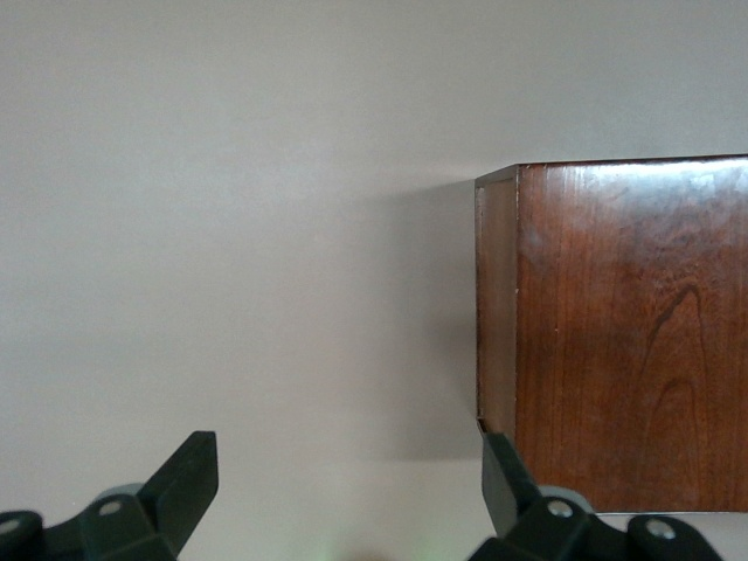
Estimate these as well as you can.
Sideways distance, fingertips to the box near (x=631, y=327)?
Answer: That's 24.4 cm right.
